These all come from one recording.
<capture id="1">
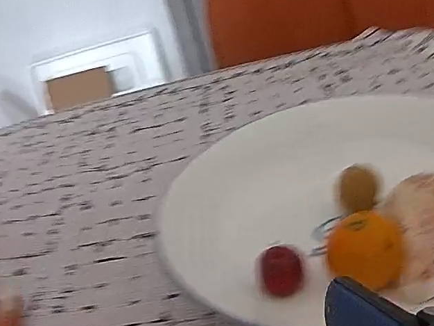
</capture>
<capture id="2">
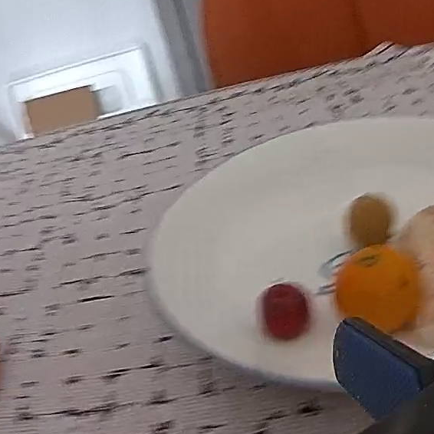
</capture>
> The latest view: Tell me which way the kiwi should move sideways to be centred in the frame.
left
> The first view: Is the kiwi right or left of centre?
right
